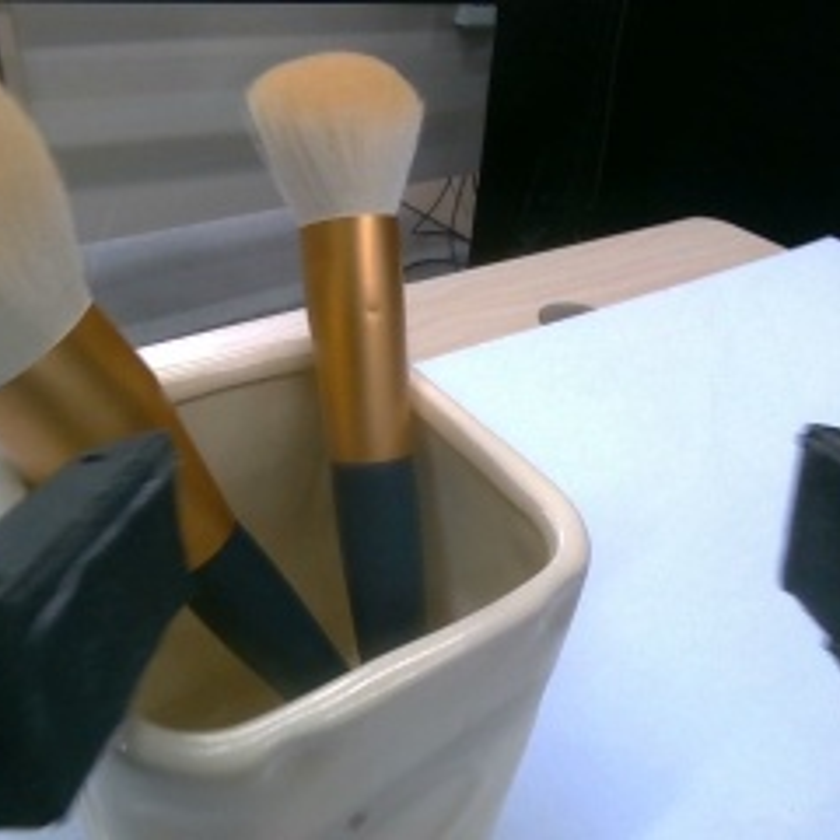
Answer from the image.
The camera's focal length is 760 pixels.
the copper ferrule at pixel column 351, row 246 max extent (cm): 5
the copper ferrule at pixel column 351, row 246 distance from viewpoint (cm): 14
